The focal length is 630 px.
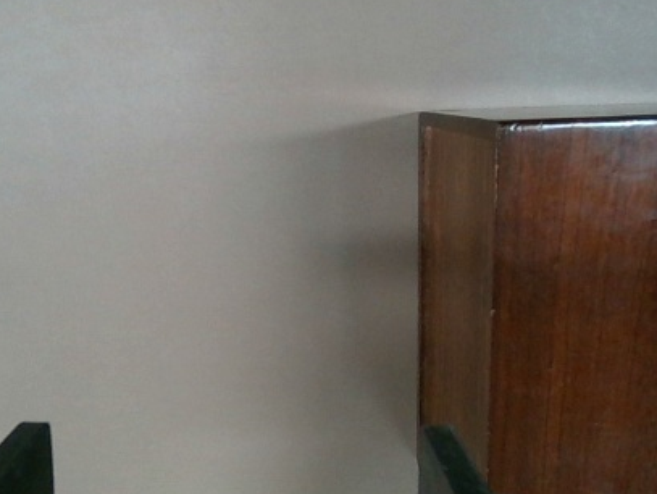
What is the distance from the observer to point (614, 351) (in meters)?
0.40

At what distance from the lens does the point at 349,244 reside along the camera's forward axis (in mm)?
589

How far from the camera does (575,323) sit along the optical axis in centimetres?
39.1

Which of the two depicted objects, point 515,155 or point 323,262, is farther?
point 323,262

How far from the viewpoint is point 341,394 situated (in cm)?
62.3

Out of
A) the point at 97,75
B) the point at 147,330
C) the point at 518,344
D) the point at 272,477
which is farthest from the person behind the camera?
the point at 272,477

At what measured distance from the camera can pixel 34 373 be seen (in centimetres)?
59.7

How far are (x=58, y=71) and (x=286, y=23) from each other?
0.682ft

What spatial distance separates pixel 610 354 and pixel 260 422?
1.136 feet

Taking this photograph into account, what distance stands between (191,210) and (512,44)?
1.061ft

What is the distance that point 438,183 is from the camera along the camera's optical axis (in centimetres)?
51.1

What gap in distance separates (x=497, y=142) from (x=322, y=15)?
24.8 cm

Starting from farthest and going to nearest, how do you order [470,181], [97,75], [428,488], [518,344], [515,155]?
[97,75] > [470,181] > [518,344] > [515,155] > [428,488]

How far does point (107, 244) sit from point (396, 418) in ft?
1.08

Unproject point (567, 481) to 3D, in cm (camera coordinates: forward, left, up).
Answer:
(41.5, -15.1, -14.9)

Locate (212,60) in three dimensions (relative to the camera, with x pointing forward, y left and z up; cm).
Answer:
(54.2, 10.3, 16.6)

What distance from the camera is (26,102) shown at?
538mm

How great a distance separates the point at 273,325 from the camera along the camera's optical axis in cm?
60.2

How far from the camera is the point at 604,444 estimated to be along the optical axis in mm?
411

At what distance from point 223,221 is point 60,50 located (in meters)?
0.21

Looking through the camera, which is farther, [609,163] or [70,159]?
[70,159]

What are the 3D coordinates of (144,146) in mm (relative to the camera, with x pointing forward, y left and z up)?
(555, 168, 92)

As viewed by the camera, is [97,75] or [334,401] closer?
[97,75]
